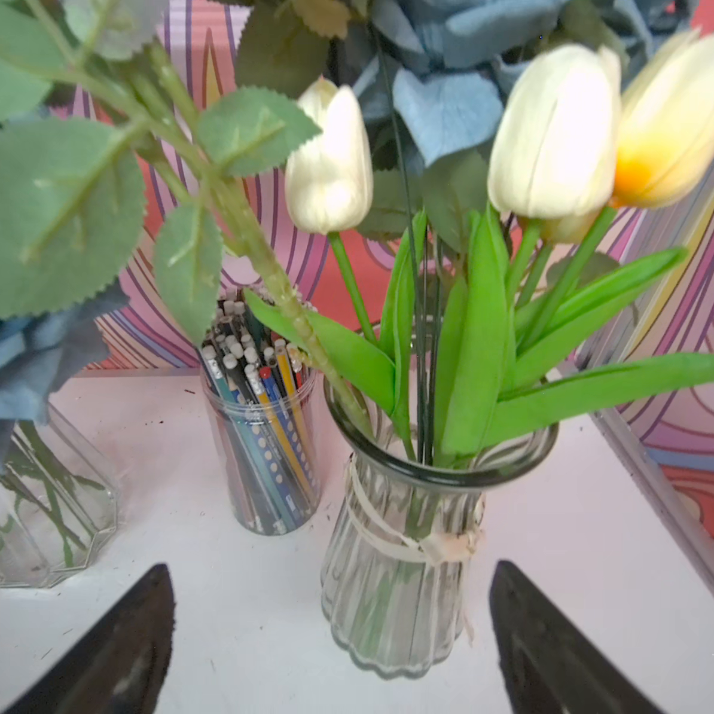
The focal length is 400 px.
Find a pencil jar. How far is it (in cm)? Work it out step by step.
Pixel: (258, 444)
Edges: (214, 424), (309, 400)
Span in pixels = √((309 - 214)² + (424 - 400)²) = 98 px
Physical span ≈ 6.8 cm
Depth = focal length · physical span / span in pixels = 400 · 6.8 / 98 = 27.8 cm
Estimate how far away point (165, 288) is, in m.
0.099
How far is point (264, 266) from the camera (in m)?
0.118
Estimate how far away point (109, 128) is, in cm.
8.0
